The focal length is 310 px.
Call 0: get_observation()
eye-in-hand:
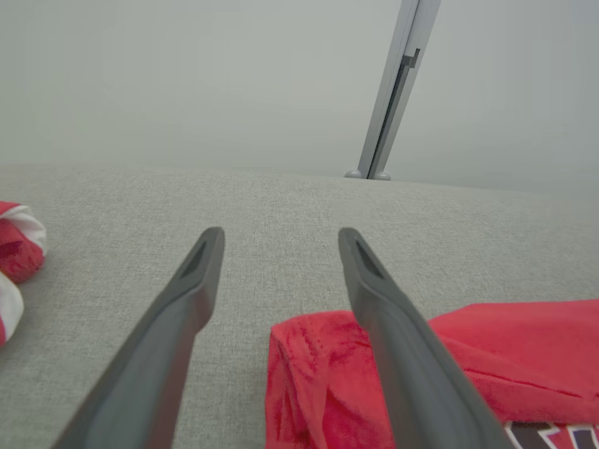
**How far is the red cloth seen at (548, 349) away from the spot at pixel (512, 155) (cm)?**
It comes to 67.8 centimetres.

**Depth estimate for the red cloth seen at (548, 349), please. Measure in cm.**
19.1 centimetres.

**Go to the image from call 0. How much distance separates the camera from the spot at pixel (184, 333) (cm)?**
7.1 centimetres, roughly.

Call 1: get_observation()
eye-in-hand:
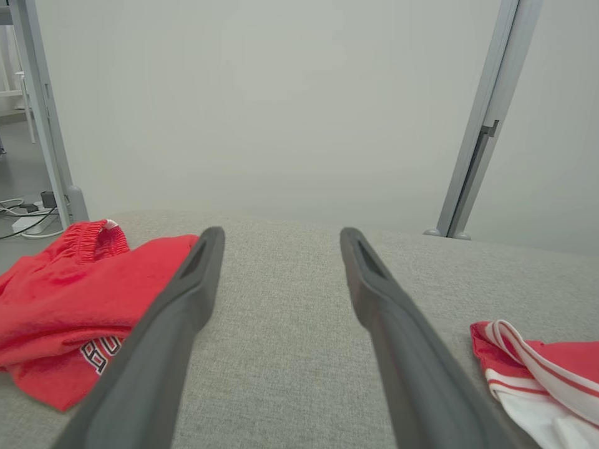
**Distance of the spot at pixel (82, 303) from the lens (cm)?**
It's about 19.7 centimetres away.

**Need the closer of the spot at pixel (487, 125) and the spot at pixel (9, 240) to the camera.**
Should be the spot at pixel (487, 125).

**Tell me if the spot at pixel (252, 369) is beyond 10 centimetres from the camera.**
Yes

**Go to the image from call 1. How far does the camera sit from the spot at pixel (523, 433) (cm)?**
That's 18.7 centimetres.

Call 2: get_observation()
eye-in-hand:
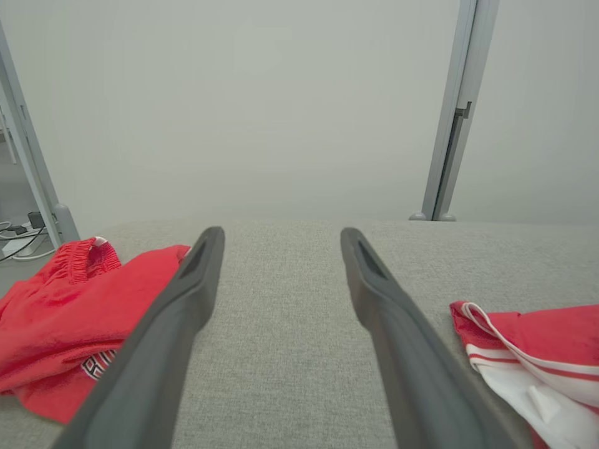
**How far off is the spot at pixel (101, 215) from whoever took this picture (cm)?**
The depth is 83.6 centimetres.

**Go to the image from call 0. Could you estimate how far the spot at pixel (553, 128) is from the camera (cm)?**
That's 68.3 centimetres.

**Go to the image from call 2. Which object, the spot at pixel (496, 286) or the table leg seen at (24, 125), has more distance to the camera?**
The table leg seen at (24, 125) lies farther out.

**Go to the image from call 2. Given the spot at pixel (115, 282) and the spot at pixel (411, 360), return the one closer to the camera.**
It's the spot at pixel (411, 360).

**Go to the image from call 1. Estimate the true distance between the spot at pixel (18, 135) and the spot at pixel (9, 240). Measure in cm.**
My estimate is 173.6 centimetres.

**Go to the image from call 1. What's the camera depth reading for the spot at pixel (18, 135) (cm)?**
It's 214.6 centimetres away.

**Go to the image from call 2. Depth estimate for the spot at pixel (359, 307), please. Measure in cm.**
Its depth is about 8.4 centimetres.

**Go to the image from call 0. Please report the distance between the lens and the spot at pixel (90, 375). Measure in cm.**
The camera is 15.9 centimetres from the spot at pixel (90, 375).

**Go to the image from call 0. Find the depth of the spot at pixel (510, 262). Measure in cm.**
It's 28.1 centimetres away.

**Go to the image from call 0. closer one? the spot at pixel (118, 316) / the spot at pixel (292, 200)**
That would be the spot at pixel (118, 316).

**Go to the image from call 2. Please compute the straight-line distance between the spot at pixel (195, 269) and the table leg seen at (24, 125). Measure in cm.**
About 97.3 centimetres, straight-line.

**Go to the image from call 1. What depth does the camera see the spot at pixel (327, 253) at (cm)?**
That's 37.5 centimetres.

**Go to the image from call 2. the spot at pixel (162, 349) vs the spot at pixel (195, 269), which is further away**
The more distant is the spot at pixel (195, 269).

